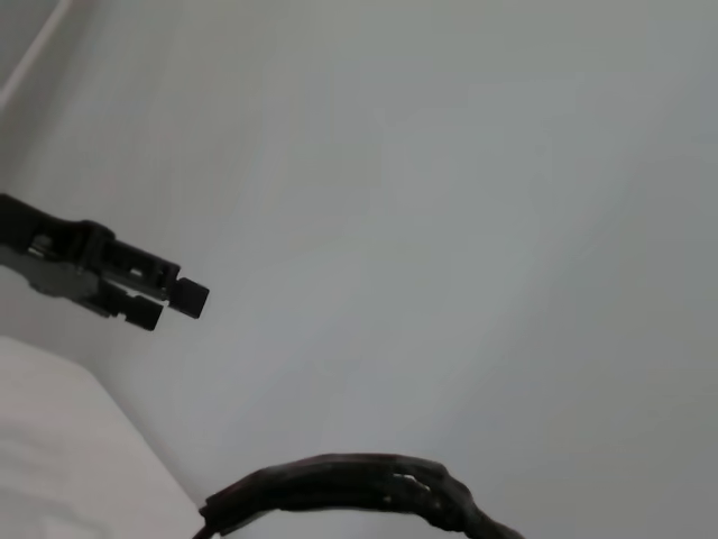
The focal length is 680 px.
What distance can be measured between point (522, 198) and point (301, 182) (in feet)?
0.810

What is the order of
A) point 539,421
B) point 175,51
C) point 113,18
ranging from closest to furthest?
point 539,421 < point 175,51 < point 113,18

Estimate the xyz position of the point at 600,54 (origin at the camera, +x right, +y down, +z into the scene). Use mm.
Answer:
(176, -163, 517)

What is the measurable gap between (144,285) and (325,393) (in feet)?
0.798

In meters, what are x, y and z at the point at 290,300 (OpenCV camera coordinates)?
(-0.071, 0.027, 0.631)

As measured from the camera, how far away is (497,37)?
58.4 centimetres

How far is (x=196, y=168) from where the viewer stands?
2.627 feet

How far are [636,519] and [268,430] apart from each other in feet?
1.014

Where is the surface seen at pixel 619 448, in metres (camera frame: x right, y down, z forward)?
(0.154, 0.108, 0.416)

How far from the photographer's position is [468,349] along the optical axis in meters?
0.501

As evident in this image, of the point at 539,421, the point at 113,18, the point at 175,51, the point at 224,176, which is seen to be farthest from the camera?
the point at 113,18

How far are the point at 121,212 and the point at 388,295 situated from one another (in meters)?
0.465

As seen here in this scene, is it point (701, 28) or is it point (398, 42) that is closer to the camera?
point (701, 28)

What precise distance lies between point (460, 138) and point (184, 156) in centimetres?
39.4

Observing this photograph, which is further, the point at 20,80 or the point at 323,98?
the point at 20,80

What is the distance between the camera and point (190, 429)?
64.9 centimetres

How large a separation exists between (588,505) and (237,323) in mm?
371

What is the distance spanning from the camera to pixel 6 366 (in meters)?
0.668

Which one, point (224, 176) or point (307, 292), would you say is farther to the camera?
point (224, 176)

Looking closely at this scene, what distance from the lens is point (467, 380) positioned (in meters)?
0.493

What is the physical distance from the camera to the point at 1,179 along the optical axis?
1.133 m

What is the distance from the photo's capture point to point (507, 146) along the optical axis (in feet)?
1.782

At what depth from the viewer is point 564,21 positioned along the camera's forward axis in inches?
21.45
